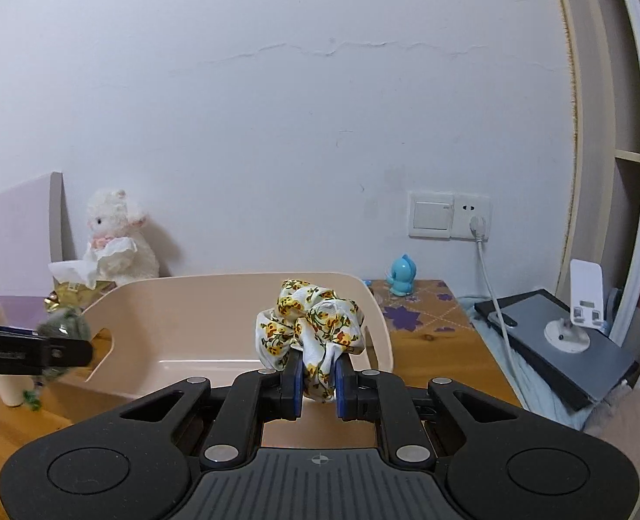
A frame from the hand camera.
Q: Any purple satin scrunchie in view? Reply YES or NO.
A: NO
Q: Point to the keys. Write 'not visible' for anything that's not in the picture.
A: not visible
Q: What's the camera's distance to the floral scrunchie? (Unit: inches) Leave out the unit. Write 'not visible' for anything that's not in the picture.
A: 5.3
